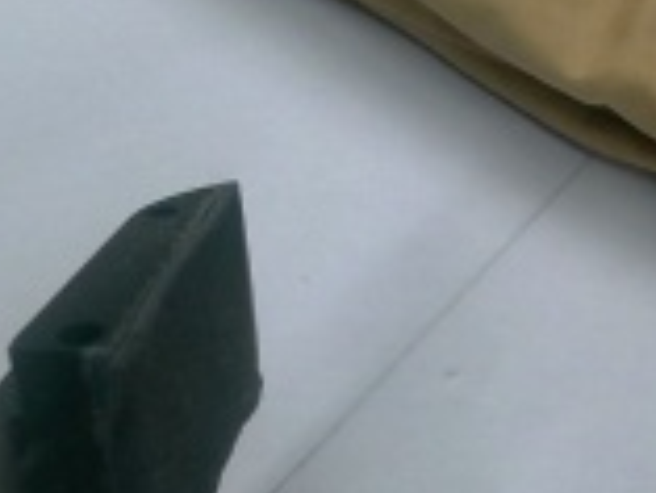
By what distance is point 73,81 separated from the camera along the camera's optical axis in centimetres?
18.0

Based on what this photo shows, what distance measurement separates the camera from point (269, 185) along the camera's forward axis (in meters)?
0.171

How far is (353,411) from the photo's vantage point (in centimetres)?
14.8

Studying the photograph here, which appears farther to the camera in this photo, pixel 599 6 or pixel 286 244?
pixel 599 6

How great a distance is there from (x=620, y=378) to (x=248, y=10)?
0.105 m

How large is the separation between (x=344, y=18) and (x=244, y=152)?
42 mm

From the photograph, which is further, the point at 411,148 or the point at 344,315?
the point at 411,148

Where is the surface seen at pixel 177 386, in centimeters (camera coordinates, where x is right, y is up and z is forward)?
(-1.5, -1.4, 9.2)

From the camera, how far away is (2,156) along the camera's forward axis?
169 millimetres

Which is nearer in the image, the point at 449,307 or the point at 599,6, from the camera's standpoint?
the point at 449,307

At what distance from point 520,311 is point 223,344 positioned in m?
0.073

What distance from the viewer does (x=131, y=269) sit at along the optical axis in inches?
3.66

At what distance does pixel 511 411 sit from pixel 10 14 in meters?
0.121

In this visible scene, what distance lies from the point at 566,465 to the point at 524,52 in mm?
81

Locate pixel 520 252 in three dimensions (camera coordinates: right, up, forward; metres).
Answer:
(0.037, -0.001, 0.169)

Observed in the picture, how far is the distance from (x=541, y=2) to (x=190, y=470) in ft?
0.419

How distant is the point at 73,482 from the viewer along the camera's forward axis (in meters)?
0.081

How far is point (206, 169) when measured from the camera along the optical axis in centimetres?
17.2

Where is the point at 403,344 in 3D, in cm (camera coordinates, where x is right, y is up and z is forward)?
(1.3, -1.7, 15.6)

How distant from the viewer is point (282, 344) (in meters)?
0.154

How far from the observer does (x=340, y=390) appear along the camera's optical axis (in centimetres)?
15.0
